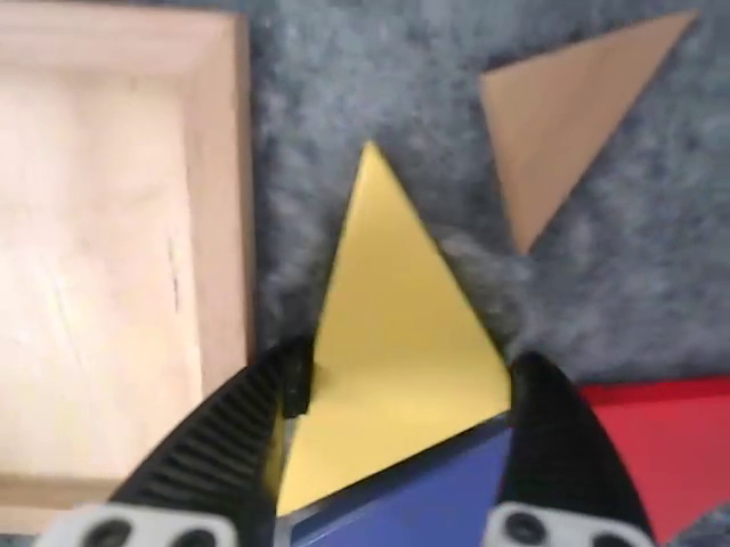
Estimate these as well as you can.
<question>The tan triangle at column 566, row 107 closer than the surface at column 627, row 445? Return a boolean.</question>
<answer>true</answer>
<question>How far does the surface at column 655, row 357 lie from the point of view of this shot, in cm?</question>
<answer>11.8 cm</answer>
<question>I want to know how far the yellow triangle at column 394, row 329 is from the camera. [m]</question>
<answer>0.108 m</answer>
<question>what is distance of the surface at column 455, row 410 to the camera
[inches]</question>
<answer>4.5 in</answer>
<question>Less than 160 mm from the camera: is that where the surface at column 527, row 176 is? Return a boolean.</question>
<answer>true</answer>
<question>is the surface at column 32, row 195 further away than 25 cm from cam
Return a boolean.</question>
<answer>false</answer>
